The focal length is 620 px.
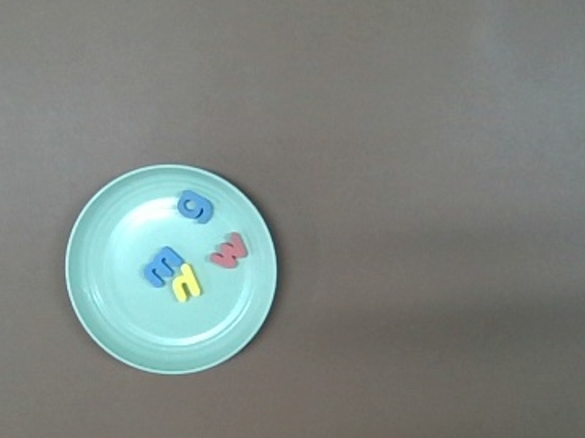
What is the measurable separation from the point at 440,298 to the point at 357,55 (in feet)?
0.806

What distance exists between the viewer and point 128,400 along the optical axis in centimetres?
60.2

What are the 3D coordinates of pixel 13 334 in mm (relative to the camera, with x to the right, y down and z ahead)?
(-279, 116, 590)

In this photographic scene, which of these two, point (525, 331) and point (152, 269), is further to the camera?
point (525, 331)

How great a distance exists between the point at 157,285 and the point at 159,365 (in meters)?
0.077

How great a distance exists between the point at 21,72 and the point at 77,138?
0.265 ft

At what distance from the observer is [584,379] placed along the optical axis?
0.634 metres

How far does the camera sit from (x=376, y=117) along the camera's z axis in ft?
1.980

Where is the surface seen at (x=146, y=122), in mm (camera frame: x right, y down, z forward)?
(-140, -92, 587)

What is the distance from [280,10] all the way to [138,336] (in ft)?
1.107

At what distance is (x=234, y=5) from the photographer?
23.13 inches

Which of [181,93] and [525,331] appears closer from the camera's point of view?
[181,93]

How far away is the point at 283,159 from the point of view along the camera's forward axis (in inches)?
23.60

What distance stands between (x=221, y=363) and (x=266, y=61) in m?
0.295

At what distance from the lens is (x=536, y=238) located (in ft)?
2.040

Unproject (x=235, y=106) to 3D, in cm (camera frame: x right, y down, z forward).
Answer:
(-5.5, -10.6, 59.3)

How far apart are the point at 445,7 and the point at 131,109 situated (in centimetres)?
30.6

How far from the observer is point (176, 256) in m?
0.590

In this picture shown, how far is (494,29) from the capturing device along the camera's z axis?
60.7 cm

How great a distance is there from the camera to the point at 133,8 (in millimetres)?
581
